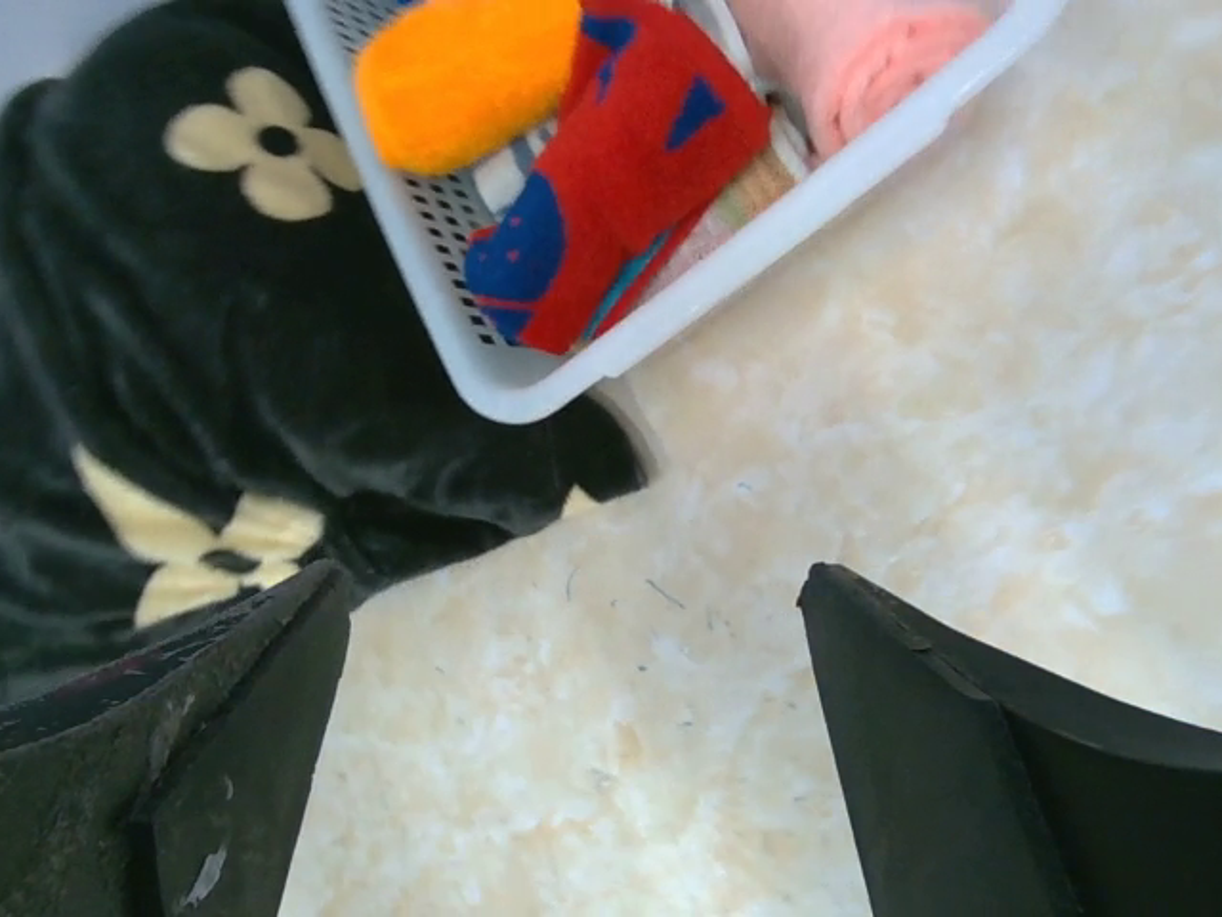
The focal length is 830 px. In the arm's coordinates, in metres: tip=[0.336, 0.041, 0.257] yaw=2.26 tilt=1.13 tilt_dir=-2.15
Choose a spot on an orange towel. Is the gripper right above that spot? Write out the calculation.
Orange towel: at (464, 62)
Where the gripper would land: (895, 597)
Error right in the picture: about -0.129 m
Error up in the picture: about 0.219 m
Picture right, in the arm's axes = (cos(yaw), sin(yaw)) = (cos(2.26), sin(2.26)) = (-0.636, 0.772)
Picture up, in the arm's axes = (-sin(yaw), cos(yaw)) = (-0.772, -0.636)
Move = error right * picture right + error up * picture up = -0.129 * (-0.636, 0.772) + 0.219 * (-0.772, -0.636) = (-0.087, -0.239) m
Target = tip + move = (0.336, 0.041) + (-0.087, -0.239) = (0.249, -0.198) m
Length of the move = sqrt((-0.087)^2 + (-0.239)^2) = 0.254 m
Lined up (within 0.02 m)? 0.254 >= 0.02, so no
